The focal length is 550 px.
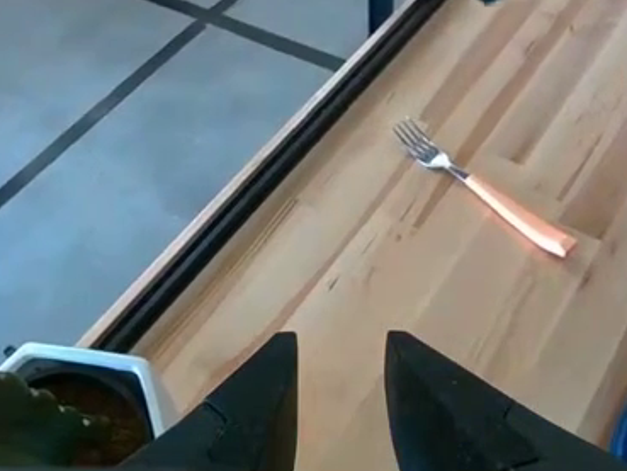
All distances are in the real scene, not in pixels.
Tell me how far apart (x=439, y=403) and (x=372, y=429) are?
0.347m

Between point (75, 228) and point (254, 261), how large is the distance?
1362mm

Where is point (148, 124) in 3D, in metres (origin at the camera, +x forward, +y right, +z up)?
(1.900, -0.569, 0.380)

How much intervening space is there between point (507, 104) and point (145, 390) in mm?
457

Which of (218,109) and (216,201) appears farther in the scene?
(218,109)

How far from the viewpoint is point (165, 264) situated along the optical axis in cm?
48.8

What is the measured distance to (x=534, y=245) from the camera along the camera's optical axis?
0.474 m

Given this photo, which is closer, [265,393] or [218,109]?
[265,393]

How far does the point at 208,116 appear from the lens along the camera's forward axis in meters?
1.890

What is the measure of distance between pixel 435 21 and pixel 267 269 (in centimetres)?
37.7

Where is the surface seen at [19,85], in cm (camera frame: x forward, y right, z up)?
(212.8, -114.6, 58.2)

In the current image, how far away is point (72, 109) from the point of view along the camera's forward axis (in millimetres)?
2001

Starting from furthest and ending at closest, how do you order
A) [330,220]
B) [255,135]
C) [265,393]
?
[255,135], [330,220], [265,393]

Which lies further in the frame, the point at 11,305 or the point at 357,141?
the point at 11,305

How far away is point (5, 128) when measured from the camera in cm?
199.2

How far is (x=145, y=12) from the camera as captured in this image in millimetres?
2299

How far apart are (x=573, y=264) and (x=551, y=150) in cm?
12.7

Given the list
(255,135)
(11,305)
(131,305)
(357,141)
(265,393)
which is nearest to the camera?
(265,393)

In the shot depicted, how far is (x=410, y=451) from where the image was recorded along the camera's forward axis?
0.088m

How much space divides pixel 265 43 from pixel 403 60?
1.566m

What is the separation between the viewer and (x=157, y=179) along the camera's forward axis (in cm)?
175.2

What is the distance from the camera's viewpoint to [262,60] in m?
2.021

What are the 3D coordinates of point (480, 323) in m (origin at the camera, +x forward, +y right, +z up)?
(0.440, 0.133, -0.071)
